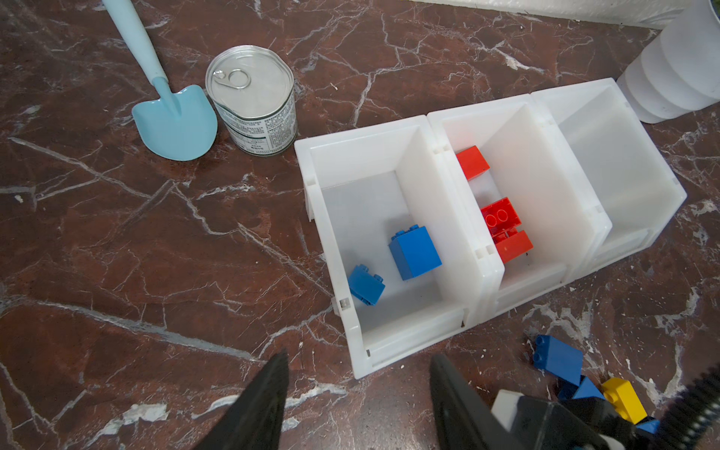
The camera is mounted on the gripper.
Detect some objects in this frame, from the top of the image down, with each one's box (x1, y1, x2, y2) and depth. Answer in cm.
- light blue toy shovel: [103, 0, 218, 161], 26.8 cm
- metal tin can: [206, 45, 297, 156], 23.4 cm
- white plastic bin: [531, 79, 687, 276], 28.1 cm
- white plastic bin: [428, 94, 610, 314], 26.4 cm
- white plastic bin: [295, 116, 503, 378], 28.4 cm
- red toy brick: [456, 146, 490, 181], 29.7 cm
- red toy brick: [481, 197, 521, 237], 28.1 cm
- blue toy brick: [389, 225, 442, 280], 23.9 cm
- red toy brick: [496, 229, 533, 264], 25.7 cm
- blue toy brick: [348, 264, 385, 306], 22.3 cm
- blue toy brick: [533, 335, 583, 386], 25.2 cm

